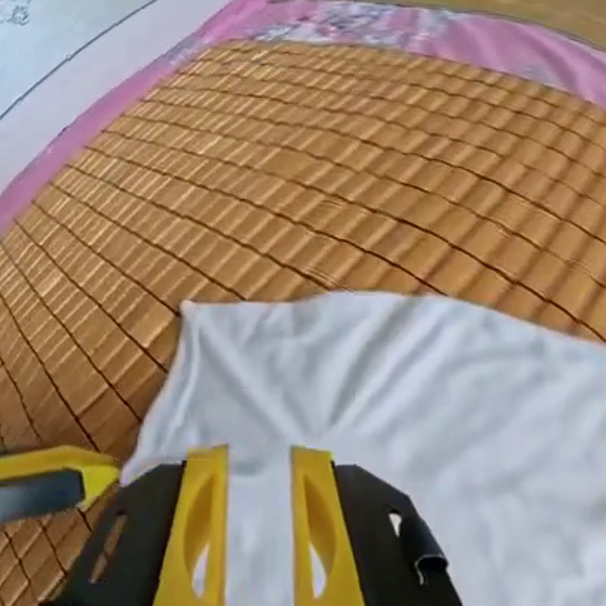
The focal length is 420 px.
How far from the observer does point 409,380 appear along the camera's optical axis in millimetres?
219

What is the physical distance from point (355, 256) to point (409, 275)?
0.039 metres

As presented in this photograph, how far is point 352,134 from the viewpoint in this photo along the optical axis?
37.9 cm

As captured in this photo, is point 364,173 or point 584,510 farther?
point 364,173

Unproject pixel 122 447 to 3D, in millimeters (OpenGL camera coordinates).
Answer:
(-120, -90, -245)

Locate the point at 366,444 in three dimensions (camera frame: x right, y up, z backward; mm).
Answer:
(33, -70, -203)

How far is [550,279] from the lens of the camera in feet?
0.793

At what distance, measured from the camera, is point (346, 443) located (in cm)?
20.6

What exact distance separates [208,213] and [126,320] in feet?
0.385

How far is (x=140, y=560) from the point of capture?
65mm

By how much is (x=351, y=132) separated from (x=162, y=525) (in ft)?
1.229

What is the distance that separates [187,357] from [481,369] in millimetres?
183

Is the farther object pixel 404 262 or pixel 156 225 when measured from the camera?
pixel 156 225

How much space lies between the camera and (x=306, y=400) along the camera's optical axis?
0.745ft

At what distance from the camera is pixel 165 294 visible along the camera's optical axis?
31.9 cm

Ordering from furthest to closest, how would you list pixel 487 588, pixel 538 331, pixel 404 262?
1. pixel 404 262
2. pixel 538 331
3. pixel 487 588

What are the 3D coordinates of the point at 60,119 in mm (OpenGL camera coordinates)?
(-414, 364, -671)

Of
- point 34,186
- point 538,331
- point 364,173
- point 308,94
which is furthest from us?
point 34,186

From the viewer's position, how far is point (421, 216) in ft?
0.966

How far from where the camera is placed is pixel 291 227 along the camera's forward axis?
323 mm

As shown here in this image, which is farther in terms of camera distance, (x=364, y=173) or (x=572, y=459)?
(x=364, y=173)

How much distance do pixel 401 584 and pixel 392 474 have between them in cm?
13.2

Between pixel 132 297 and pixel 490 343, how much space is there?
26.7cm
